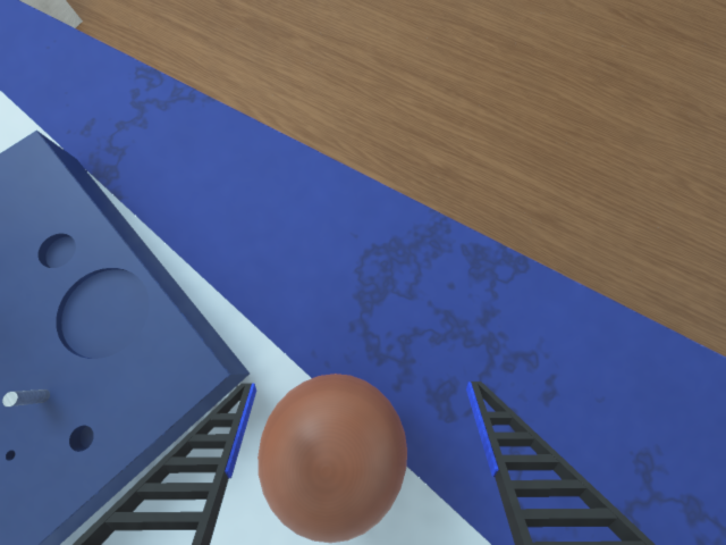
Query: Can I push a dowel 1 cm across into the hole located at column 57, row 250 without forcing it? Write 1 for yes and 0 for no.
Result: 1
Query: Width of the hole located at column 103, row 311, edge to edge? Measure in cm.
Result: about 5 cm
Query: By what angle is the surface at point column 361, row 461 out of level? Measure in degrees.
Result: about 23 degrees
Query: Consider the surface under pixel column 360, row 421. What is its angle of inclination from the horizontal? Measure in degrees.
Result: about 37 degrees
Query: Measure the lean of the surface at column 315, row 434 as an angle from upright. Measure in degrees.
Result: about 67 degrees
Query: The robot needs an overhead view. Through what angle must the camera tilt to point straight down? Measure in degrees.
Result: about 16 degrees
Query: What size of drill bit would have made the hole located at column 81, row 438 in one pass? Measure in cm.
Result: about 1 cm
